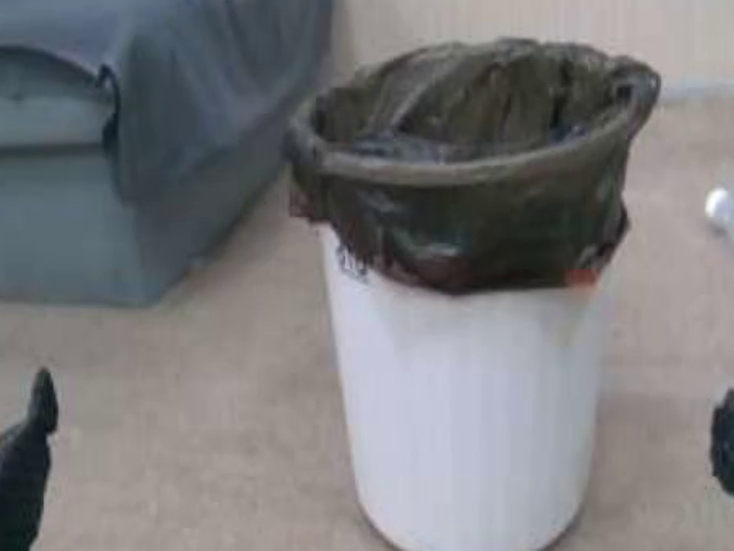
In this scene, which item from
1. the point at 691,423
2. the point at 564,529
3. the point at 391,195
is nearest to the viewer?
the point at 391,195

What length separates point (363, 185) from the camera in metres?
0.54

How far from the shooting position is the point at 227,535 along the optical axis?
0.68 metres

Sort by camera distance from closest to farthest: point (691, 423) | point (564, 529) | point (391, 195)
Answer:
point (391, 195)
point (564, 529)
point (691, 423)

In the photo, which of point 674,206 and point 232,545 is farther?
point 674,206

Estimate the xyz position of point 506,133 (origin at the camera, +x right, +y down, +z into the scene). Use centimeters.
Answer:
(12.1, -9.1, 72.3)

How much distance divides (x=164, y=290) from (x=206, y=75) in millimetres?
228

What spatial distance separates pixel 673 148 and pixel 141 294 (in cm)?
89.0

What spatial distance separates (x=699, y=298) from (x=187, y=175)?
0.64 m

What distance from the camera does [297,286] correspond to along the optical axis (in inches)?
42.93

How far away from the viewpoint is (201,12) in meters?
1.08

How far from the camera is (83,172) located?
1.02m

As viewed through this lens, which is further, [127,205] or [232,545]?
[127,205]

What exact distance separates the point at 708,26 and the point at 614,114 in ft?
3.78

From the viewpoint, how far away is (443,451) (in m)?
0.59

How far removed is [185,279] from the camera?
112.9 cm

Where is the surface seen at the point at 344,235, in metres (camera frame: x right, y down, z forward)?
(-0.017, -0.020, 0.580)

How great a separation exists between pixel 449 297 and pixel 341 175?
9.6 cm

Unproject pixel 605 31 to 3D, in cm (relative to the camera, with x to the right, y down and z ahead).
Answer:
(45.6, -34.8, 160.9)

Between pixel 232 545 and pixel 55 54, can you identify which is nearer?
pixel 232 545

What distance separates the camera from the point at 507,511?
599 mm

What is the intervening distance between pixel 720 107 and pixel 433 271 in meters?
1.17

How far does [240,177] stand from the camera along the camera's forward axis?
130.0 cm
